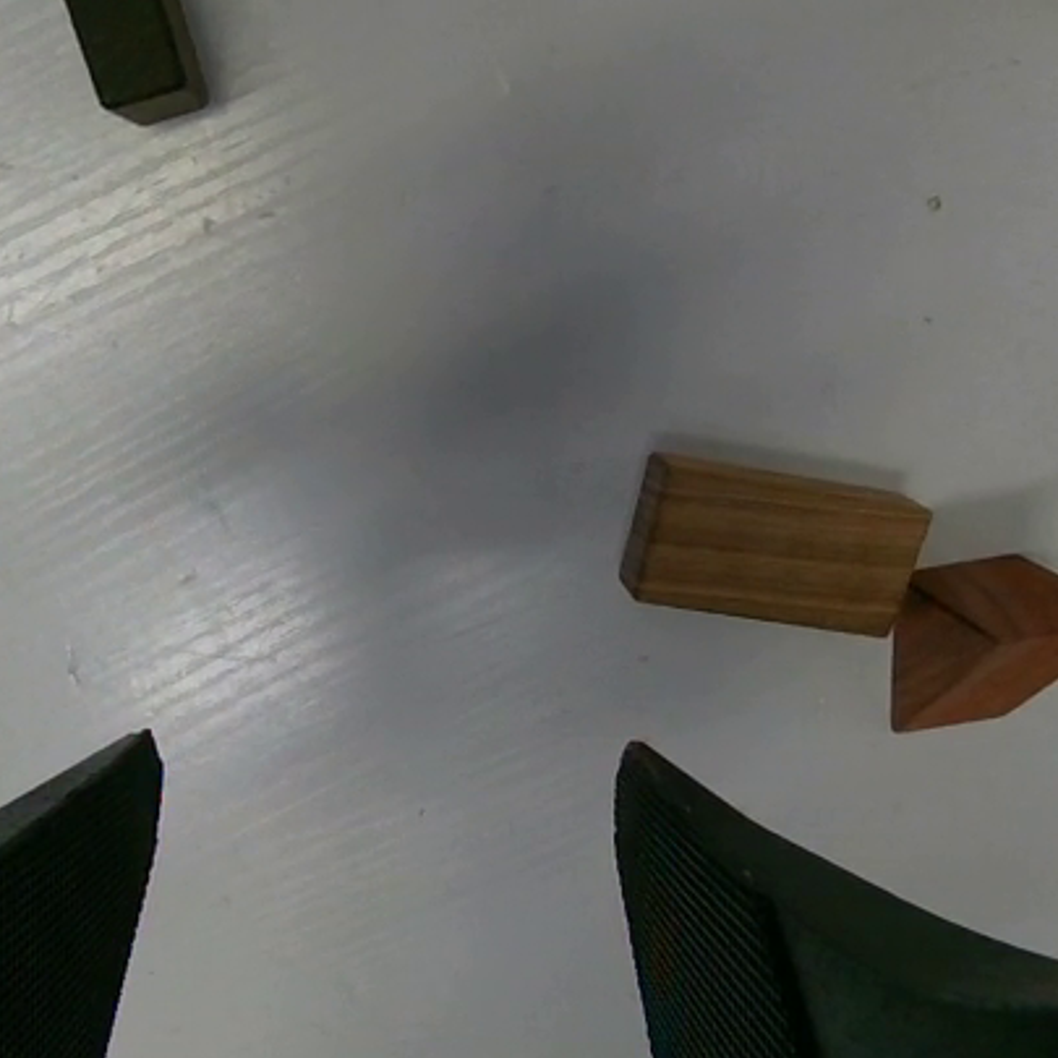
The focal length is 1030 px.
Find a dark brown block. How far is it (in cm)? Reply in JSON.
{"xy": [991, 630], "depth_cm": 20.1}
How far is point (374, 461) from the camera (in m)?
0.215
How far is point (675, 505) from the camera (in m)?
0.209
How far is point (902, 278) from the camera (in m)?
0.209
